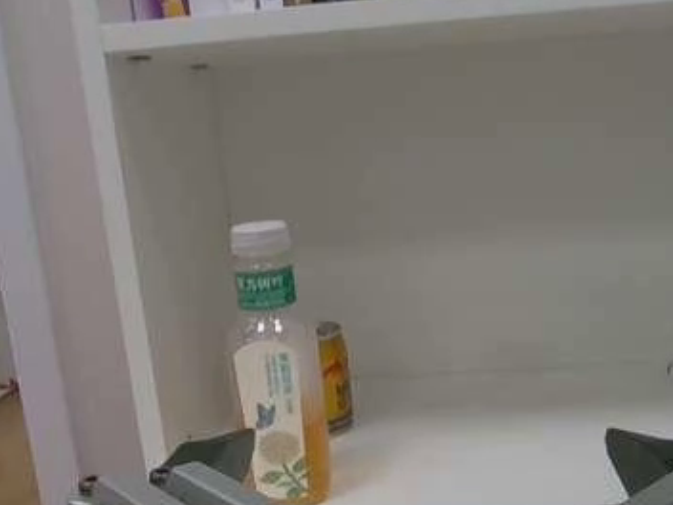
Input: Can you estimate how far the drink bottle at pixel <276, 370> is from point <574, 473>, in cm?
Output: 23.5
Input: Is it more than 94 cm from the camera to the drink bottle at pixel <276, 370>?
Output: no
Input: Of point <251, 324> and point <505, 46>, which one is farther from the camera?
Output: point <505, 46>
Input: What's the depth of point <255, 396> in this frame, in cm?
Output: 51.9
